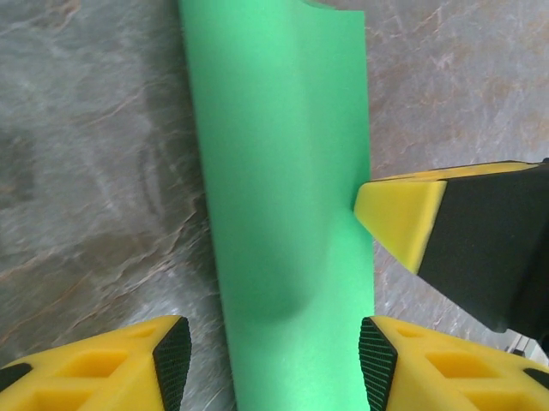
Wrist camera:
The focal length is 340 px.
farther item, the surface at <421, 26> vs the surface at <259, 54> = the surface at <421, 26>
the surface at <419, 281> observed depth = 23.1 centimeters
line length the surface at <259, 54> to the surface at <239, 235> = 5.7 centimeters
deeper object, the surface at <239, 235> vs the surface at <339, 91> = the surface at <339, 91>
estimated 3D distance, the surface at <419, 281> to the surface at <339, 91> = 15.4 centimeters
the surface at <105, 310> → the surface at <240, 182> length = 5.4 centimeters
depth at the surface at <240, 182> = 10.8 centimeters
